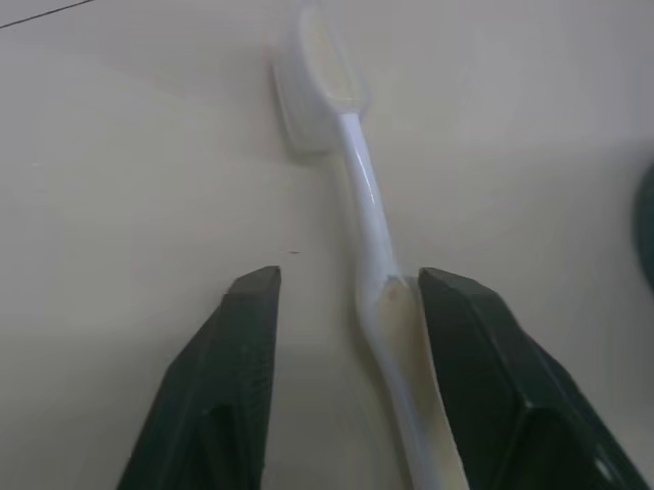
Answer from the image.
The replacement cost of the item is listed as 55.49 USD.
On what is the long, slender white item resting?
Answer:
A pale, flat surface
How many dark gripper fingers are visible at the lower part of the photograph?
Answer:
There are two dark gripper fingers visible.
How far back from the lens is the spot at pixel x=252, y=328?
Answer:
7.0 cm
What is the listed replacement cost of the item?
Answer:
The listed replacement cost is 55.49 USD.
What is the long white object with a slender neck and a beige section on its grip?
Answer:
A toothbrush
